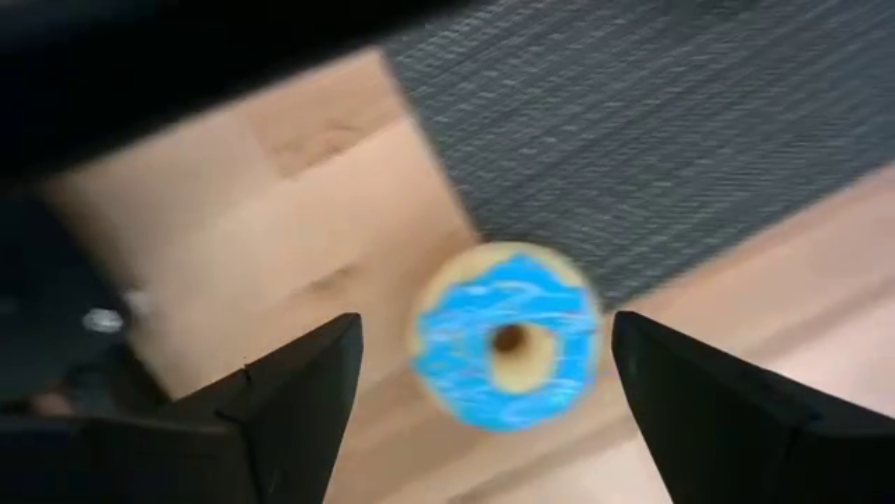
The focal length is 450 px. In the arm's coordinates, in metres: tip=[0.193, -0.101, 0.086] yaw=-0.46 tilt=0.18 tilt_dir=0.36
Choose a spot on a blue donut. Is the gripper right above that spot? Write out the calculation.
Blue donut: at (518, 294)
Spot straight below the gripper: (445, 250)
Offset right in the image ≈ 0.027 m
Offset up in the image ≈ -0.014 m
Image right, in the arm's axes = (cos(yaw), sin(yaw)) = (cos(-0.46), sin(-0.46)) = (0.896, -0.444)
Image up, in the arm's axes = (-sin(yaw), cos(yaw)) = (0.444, 0.896)
Move = offset right · image right + offset up · image up = 0.027 · (0.896, -0.444) + (-0.014) · (0.444, 0.896) = (0.018, -0.025) m
Goal = tip + move = (0.193, -0.101) + (0.018, -0.025) = (0.211, -0.126) m
Length of the move = √(0.018² + (-0.025)²) = 0.031 m
Lined up (within 0.02 m)? 0.031 ≥ 0.02, so no
